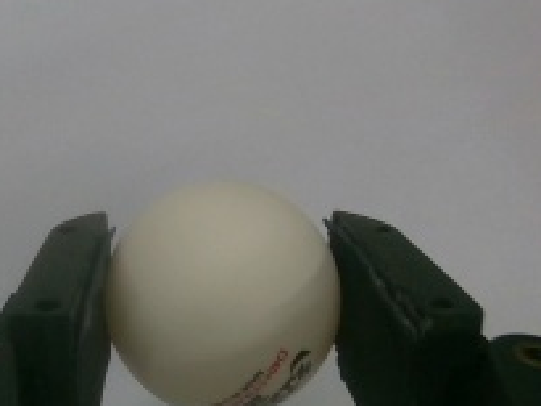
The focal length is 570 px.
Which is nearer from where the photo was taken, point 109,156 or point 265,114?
point 109,156

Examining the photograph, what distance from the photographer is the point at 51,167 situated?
20.6 centimetres

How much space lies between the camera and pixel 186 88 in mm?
243

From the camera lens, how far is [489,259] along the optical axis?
0.810 feet

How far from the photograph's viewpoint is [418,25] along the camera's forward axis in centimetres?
30.8

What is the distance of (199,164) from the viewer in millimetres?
227

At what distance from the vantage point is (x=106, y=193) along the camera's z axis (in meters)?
0.208

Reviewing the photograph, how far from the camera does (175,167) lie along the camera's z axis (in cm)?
22.3

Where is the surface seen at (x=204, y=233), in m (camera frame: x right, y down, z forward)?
(-0.009, 0.004, 0.075)

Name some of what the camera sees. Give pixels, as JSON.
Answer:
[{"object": "white ping-pong ball", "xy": [220, 299]}]

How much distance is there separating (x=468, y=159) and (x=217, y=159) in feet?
0.372

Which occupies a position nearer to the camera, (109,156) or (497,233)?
(109,156)

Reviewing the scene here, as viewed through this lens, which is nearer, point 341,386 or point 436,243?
point 341,386

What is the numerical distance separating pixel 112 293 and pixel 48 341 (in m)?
0.021

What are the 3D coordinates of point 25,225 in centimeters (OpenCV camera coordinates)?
(-8.7, 0.8, 19.1)

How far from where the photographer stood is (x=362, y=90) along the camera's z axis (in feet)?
0.896

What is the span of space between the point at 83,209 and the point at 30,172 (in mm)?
25

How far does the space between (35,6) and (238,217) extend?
0.693 ft
